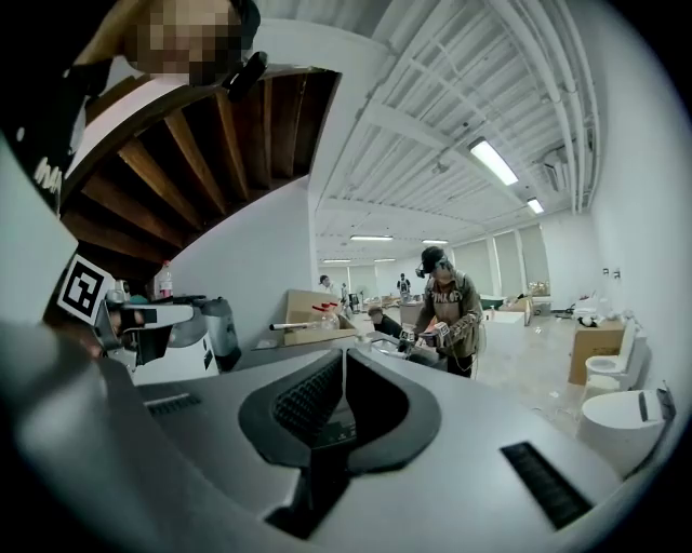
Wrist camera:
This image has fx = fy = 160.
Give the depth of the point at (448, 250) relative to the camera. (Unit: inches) 197.7 inches.
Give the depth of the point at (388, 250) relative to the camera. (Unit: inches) 190.8 inches.
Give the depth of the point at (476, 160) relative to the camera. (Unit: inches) 57.3 inches.
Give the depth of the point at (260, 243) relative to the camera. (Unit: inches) 61.7 inches.
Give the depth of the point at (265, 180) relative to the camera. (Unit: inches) 55.7 inches.
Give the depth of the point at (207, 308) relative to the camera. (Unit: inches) 35.5 inches.
